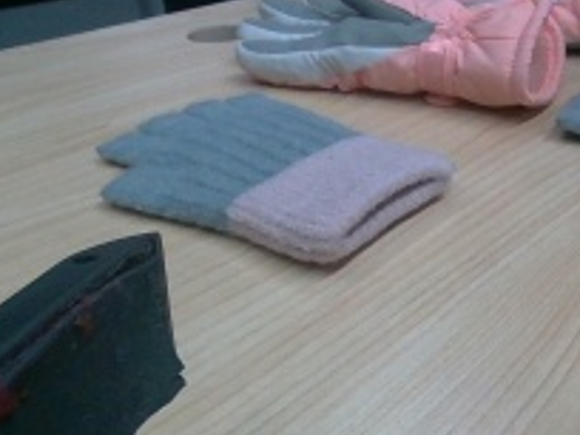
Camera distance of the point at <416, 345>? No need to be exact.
0.18 meters
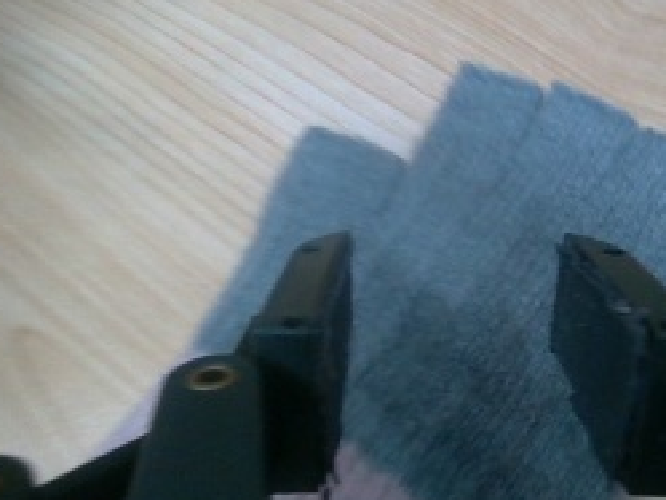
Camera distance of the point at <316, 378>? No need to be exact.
0.07 meters
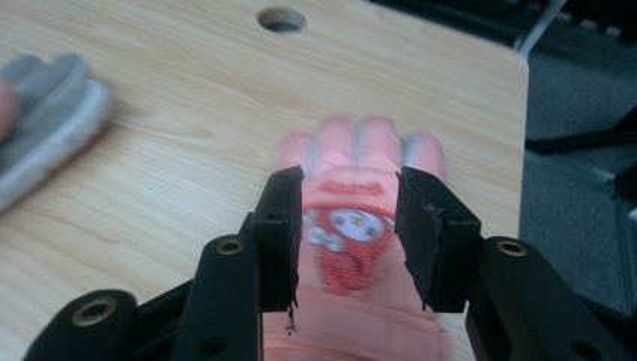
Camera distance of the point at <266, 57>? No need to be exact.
0.30 meters
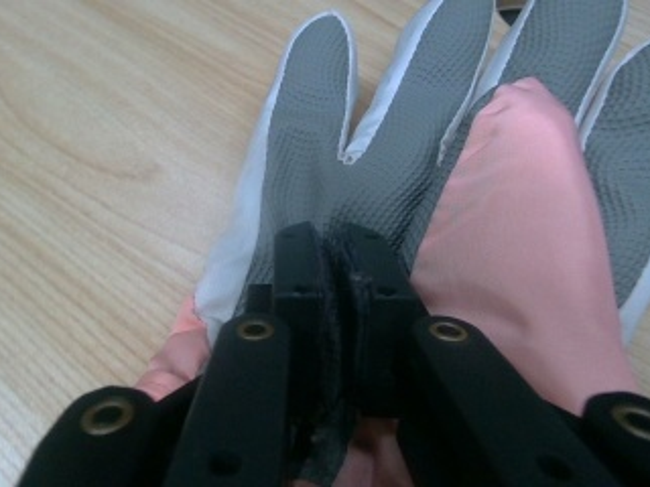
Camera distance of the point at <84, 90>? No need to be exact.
0.15 meters
